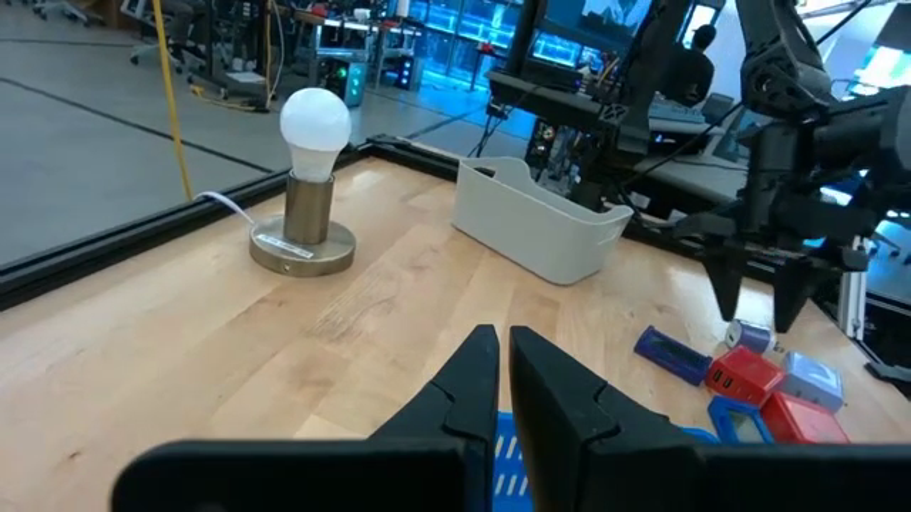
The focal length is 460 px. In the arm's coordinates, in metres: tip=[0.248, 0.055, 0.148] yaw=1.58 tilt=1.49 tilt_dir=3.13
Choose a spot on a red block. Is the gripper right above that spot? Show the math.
Red block: at (745, 377)
Spot straight below the gripper: below the image
Error right in the image ≈ 0.265 m
Error up in the image ≈ 0.218 m
Image right, in the arm's axes = (cos(yaw), sin(yaw)) = (cos(1.58), sin(1.58)) = (-0.009, 1.000)
Image up, in the arm's axes = (-sin(yaw), cos(yaw)) = (-1.000, -0.009)
Move = error right × image right + error up × image up = 0.265 × (-0.009, 1.000) + 0.218 × (-1.000, -0.009) = (-0.220, 0.263) m
Goal = tip + move = (0.248, 0.055) + (-0.220, 0.263) = (0.028, 0.318) m
Distance to move = √((-0.220)² + 0.263²) = 0.343 m
Lined up (within 0.02 m)? 0.343 ≥ 0.02, so no
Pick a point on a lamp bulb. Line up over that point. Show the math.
Lamp bulb: at (315, 120)
Spot straight below the gripper: below the image
Error right in the image ≈ -0.128 m
Error up in the image ≈ 0.300 m
Image right, in the arm's axes = (cos(yaw), sin(yaw)) = (cos(1.58), sin(1.58)) = (-0.009, 1.000)
Image up, in the arm's axes = (-sin(yaw), cos(yaw)) = (-1.000, -0.009)
Move = error right × image right + error up × image up = -0.128 × (-0.009, 1.000) + 0.300 × (-1.000, -0.009) = (-0.299, -0.131) m
Goal = tip + move = (0.248, 0.055) + (-0.299, -0.131) = (-0.051, -0.076) m
Distance to move = √((-0.299)² + (-0.131)²) = 0.326 m
Already lined up (within 0.02 m)? 0.326 ≥ 0.02, so no
